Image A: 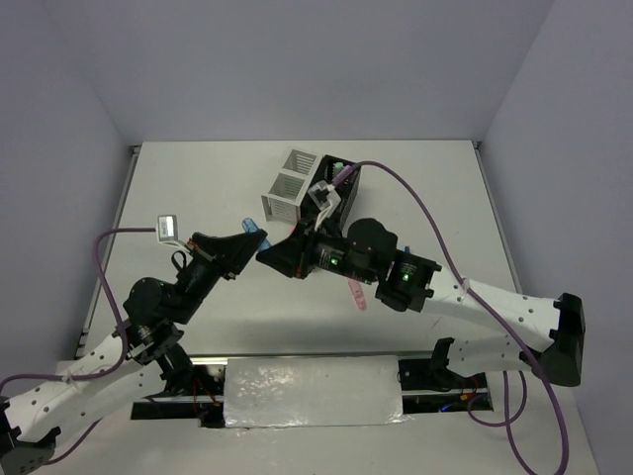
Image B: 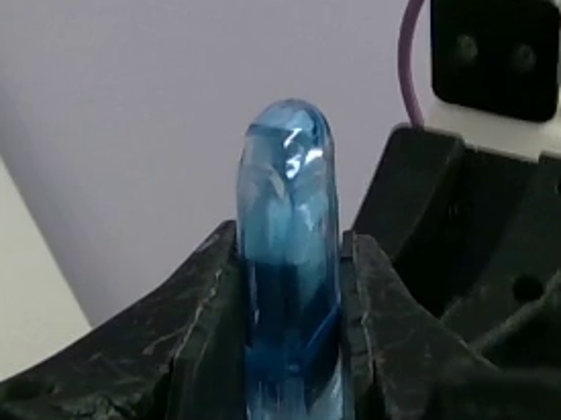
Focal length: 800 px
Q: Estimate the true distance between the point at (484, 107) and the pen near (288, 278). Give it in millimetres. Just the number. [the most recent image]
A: 141
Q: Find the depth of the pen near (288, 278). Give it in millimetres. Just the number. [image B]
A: 120
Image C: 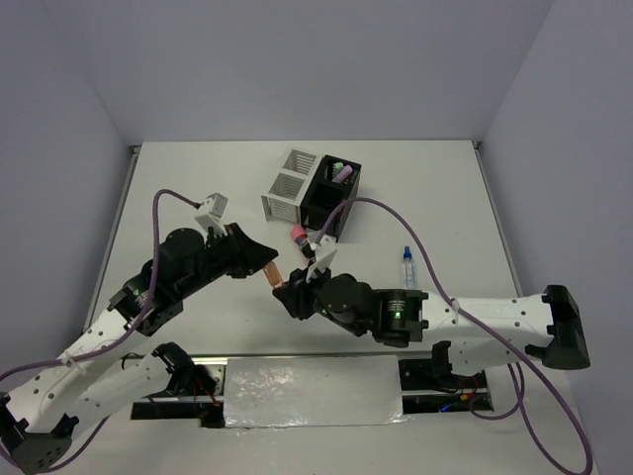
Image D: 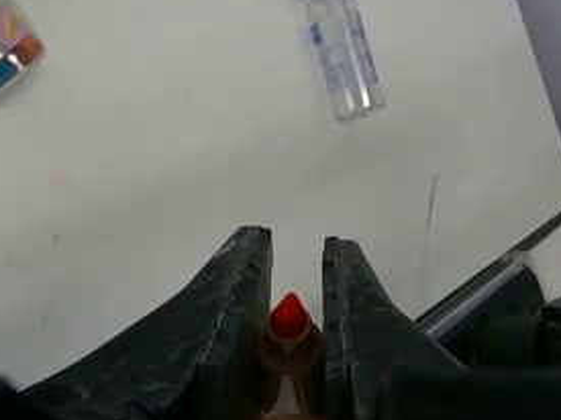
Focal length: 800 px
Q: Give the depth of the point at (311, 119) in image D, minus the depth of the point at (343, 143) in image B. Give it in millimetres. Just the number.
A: -283
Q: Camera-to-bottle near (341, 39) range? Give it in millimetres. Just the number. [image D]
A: 538
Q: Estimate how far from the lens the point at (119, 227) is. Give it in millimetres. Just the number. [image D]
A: 425
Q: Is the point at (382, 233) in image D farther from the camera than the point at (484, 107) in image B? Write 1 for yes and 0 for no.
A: 1
